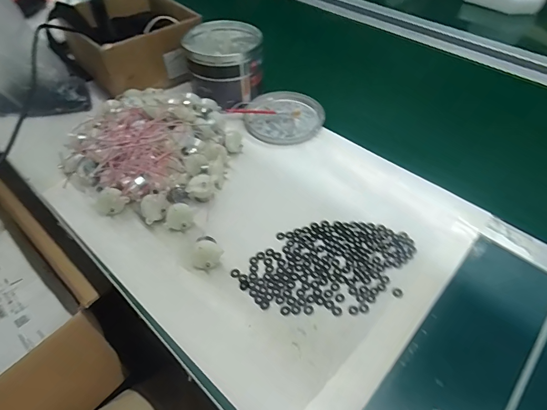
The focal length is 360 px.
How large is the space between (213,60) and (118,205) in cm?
27.1

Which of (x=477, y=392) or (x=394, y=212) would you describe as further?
(x=394, y=212)

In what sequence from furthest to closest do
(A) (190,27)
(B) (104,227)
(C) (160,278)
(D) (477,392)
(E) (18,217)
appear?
(A) (190,27) > (E) (18,217) > (B) (104,227) > (C) (160,278) > (D) (477,392)

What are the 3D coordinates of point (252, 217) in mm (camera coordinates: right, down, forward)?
(-28, 17, 469)

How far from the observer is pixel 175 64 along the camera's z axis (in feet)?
2.101

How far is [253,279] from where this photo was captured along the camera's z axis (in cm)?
40.2

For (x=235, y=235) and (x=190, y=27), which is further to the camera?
(x=190, y=27)

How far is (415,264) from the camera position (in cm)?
41.5

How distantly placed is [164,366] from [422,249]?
1.314 ft

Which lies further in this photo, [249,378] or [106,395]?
[106,395]

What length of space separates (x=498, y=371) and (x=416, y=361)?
7.4 cm

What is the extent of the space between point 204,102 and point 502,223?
460 millimetres

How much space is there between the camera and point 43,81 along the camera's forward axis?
580 mm

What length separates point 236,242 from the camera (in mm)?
436

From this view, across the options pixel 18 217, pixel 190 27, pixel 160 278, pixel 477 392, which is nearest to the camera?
pixel 477 392

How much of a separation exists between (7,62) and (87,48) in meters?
0.133

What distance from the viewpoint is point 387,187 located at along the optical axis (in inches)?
19.48

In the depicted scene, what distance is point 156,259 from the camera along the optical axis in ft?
1.395

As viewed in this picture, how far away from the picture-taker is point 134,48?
574mm

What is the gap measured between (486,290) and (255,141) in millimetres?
365

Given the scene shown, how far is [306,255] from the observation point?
0.423m

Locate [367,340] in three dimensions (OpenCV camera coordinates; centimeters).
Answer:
(9.3, 13.5, 35.6)

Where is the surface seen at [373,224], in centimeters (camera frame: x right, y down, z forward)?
(12.5, 2.5, 45.1)
